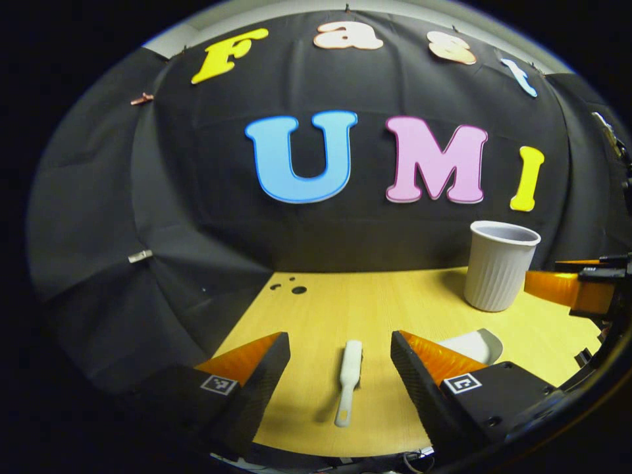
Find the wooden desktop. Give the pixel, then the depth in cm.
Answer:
(374,303), 59.8 cm

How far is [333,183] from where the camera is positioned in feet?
1.979

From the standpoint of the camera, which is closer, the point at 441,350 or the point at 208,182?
the point at 441,350

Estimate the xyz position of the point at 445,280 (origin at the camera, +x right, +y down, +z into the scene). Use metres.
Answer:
(0.467, 0.181, 0.645)

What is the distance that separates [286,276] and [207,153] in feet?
2.043

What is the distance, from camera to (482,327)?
36.9 cm

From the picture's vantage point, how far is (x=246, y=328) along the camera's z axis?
20.89 inches

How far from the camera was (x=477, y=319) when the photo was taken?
0.405 meters

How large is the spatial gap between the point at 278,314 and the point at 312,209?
0.386 metres

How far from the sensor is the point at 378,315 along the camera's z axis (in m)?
0.534

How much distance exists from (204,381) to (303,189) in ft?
1.995

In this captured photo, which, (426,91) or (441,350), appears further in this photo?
(426,91)

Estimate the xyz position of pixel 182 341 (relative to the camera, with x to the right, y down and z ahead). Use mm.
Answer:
(-458, 385, 515)

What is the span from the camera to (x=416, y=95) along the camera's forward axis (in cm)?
43.3

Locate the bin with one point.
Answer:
[498, 264]

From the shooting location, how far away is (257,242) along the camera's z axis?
0.739 meters

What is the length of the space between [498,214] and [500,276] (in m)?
0.334

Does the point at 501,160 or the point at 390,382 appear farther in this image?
the point at 501,160

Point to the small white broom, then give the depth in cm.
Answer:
(348,379), 28.7 cm

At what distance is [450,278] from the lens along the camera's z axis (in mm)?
649
